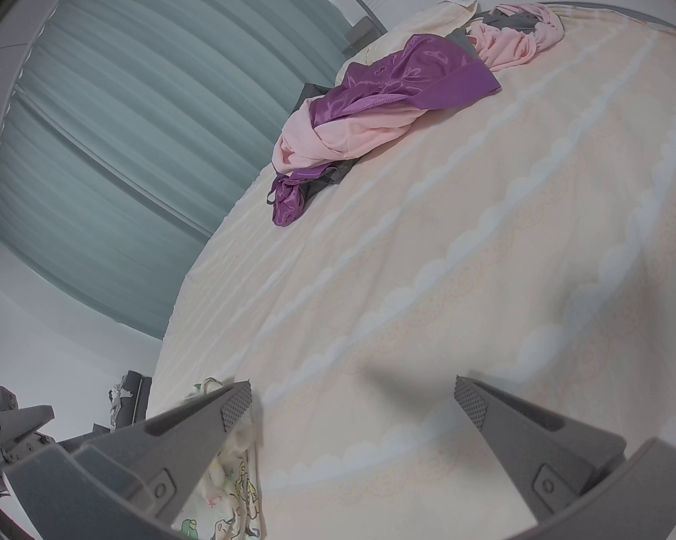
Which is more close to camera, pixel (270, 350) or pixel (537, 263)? Pixel (537, 263)
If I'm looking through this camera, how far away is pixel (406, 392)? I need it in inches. 4.3 inches
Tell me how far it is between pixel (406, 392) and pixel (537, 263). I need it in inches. 4.0 inches
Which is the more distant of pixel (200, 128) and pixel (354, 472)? Pixel (200, 128)
